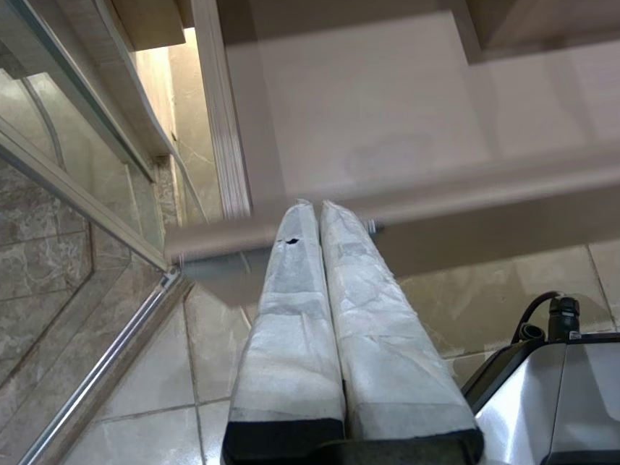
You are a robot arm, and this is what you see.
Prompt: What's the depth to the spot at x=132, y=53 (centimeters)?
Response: 43.7 centimeters

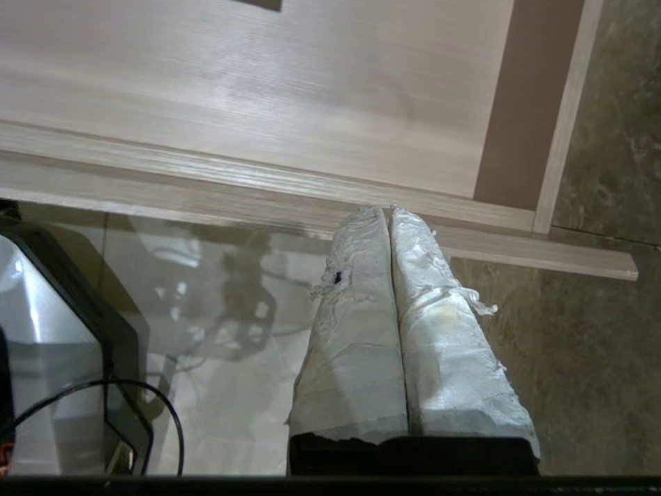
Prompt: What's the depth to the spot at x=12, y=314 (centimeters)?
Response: 44.5 centimeters

